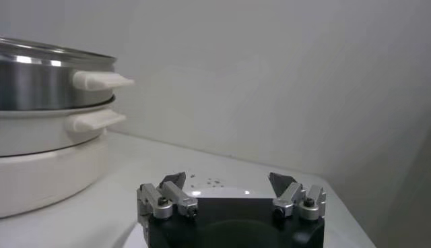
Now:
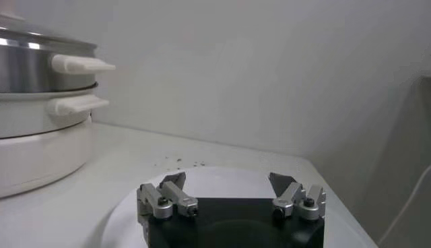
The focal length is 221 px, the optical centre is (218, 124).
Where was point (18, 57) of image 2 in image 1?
[41, 75]
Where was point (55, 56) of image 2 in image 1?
[76, 73]
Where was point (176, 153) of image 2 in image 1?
[190, 168]
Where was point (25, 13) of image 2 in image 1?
[49, 23]
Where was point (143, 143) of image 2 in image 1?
[156, 155]
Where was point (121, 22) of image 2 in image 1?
[140, 33]
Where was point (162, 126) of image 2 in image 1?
[176, 138]
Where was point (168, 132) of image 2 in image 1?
[181, 144]
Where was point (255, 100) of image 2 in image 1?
[272, 115]
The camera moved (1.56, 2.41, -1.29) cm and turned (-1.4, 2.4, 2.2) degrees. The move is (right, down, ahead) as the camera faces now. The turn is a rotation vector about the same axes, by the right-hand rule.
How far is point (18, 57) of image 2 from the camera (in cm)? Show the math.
Match in image 1: (41, 75)
Lens distortion: small
With the camera's turn undone = (41, 75) rotated by (1.4, -2.4, -2.2) degrees = (22, 75)
Shift in y = 75 - 57 = 18 px
Pixels from centre = 75 - 124 = -49 px
Depth = (focal length * move down - pixels from centre * move ahead) / shift = (221 * 2.41 - (-49) * (-1.29)) / 18 = (532.61 - 63.21) / 18 = 469.4 / 18 = 26.1 cm
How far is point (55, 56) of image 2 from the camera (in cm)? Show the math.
Match in image 1: (76, 73)
Lens distortion: small
With the camera's turn undone = (76, 73) rotated by (1.4, -2.4, -2.2) degrees = (60, 72)
Shift in y = 72 - 56 = 16 px
Pixels from centre = 72 - 124 = -52 px
Depth = (focal length * move down - pixels from centre * move ahead) / shift = (221 * 2.41 - (-52) * (-1.29)) / 16 = (532.61 - 67.08) / 16 = 465.53 / 16 = 29.1 cm
